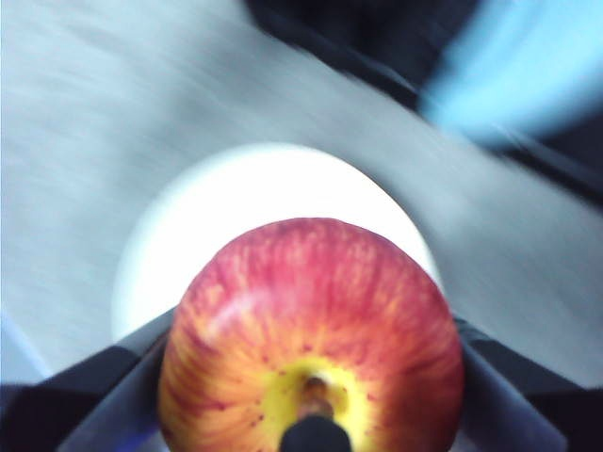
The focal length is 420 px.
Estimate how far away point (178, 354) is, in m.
0.09
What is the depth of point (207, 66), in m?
0.35
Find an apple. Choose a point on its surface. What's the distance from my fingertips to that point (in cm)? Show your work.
Where the fingertips would meet: pixel (308, 306), depth ≈ 13.4 cm
Apple: pixel (306, 301), depth ≈ 7.9 cm
Forward = object depth - fingertip depth = 7.9 - 13.4 = -5.5 cm
Right of the fingertips ≈ 0.0 cm
Down from the fingertips ≈ -1.2 cm
Straight-line distance = √(forward² + right² + down²) = √((-5.5)² + 0.0² + (-1.2)²) = 5.6 cm
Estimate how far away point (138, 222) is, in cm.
32.7
